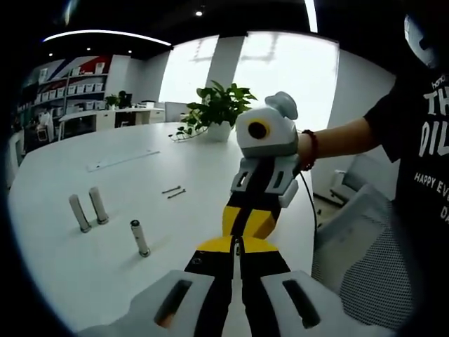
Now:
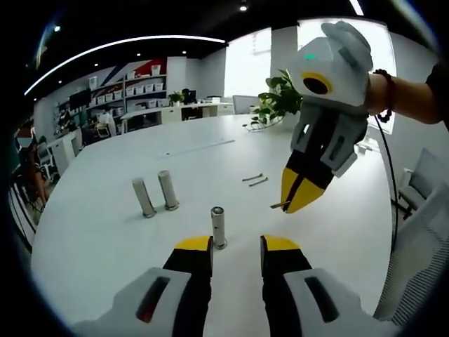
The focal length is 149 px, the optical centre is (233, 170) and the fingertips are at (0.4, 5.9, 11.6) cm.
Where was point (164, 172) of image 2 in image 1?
[94, 188]
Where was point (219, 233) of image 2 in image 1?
[141, 242]
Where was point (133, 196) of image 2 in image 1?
[70, 212]
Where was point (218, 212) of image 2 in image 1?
[135, 224]
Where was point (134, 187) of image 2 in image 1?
[70, 204]
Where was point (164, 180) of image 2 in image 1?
[94, 196]
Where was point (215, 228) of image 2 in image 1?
[137, 238]
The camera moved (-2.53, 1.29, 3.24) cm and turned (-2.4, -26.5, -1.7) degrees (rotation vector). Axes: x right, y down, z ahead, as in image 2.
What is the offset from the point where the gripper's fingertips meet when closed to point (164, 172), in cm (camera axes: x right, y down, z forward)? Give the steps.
Same point in image 1: (94, 188)
Lens distortion: too large to triangulate
Depth by eye ≈ 20.7 cm
Right of the camera ≈ -10.3 cm
Down from the camera ≈ 0.2 cm
Offset = (right, down, depth) - fingertips = (-10.3, 0.2, 20.7) - (0.4, 5.9, 11.6) = (-10.7, -5.7, 9.1) cm
If I closed now, would that point be between the fingertips? no
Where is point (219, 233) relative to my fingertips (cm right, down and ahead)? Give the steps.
Same point in image 1: (141, 242)
Lens distortion: too large to triangulate
Depth by eye ≈ 15.6 cm
Right of the camera ≈ -1.5 cm
Down from the camera ≈ 7.0 cm
Offset = (right, down, depth) - fingertips = (-1.5, 7.0, 15.6) - (0.4, 5.9, 11.6) = (-1.9, 1.1, 4.0) cm
If I closed now, would that point be between the fingertips? no
